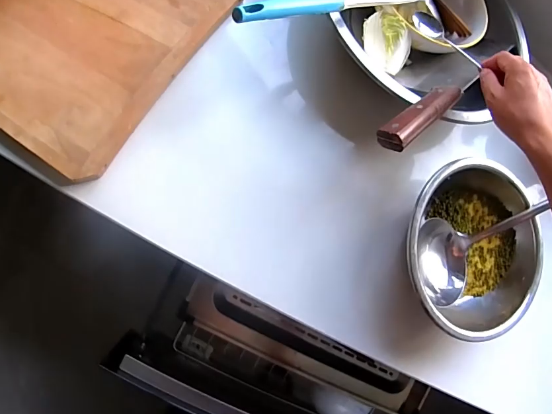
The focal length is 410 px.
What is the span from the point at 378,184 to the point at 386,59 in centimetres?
16.3

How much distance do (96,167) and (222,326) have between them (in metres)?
0.330

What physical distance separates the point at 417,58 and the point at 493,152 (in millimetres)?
297

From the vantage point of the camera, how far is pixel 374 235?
498 mm

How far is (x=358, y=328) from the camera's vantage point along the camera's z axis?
47.1cm

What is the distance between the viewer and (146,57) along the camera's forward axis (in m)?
0.443

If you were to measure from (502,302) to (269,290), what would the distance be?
1.026 feet

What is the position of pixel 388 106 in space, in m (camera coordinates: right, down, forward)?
(0.152, -0.138, 0.529)

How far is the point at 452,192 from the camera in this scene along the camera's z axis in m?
0.512

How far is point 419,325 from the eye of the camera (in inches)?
19.70

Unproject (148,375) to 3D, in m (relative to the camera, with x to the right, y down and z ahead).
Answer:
(-0.181, 0.234, 0.520)

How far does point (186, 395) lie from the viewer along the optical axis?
20.73 inches

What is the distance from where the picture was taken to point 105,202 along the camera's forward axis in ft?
1.415

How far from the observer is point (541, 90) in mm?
341

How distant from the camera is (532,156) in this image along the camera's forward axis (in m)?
0.331

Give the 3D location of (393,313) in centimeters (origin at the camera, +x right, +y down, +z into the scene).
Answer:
(15.0, 13.3, 48.8)
